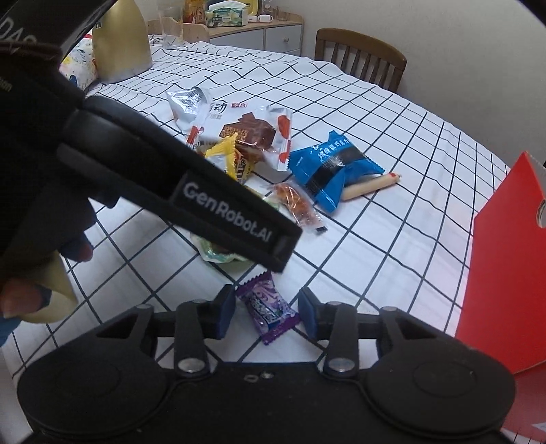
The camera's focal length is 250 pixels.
The sausage stick near (372, 185) and the wooden chair near (359, 55): which of them is farther from the lens? Tell me briefly.
=> Farther: the wooden chair
The blue packet near (333, 167) and the gold bag near (120, 47): which of them is farther from the lens? Tell me briefly.
=> Farther: the gold bag
Pixel (459, 133) and pixel (296, 337): which of them is farther from the lens? Tell me briefly.
=> Farther: pixel (459, 133)
Pixel (366, 174) and the purple candy near (268, 307): which of them is farther from the lens? Tell me briefly.
=> Farther: pixel (366, 174)
